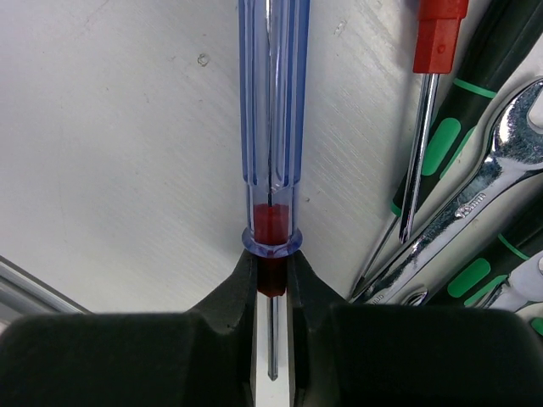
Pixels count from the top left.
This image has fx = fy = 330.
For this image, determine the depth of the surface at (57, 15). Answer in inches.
Approximately 4.4 inches.

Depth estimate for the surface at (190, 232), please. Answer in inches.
Roughly 5.9 inches.

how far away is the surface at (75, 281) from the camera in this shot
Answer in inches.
It's 6.7 inches away.

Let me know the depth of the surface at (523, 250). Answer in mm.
That's 127 millimeters.

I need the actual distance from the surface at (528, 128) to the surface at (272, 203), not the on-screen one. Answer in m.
Roughly 0.091 meters in a straight line.

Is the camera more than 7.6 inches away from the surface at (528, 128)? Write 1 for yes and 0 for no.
0

